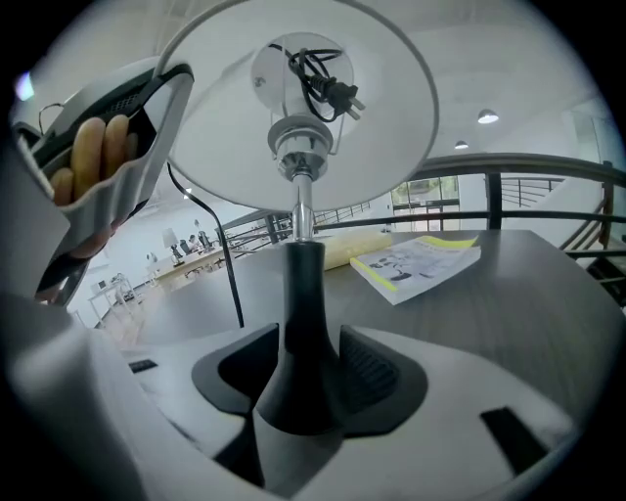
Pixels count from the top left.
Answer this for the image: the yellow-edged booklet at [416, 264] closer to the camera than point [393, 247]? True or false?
True

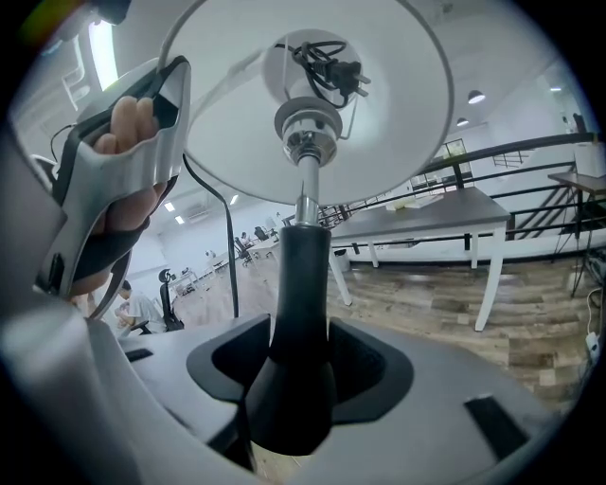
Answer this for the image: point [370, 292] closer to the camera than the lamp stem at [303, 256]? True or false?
False

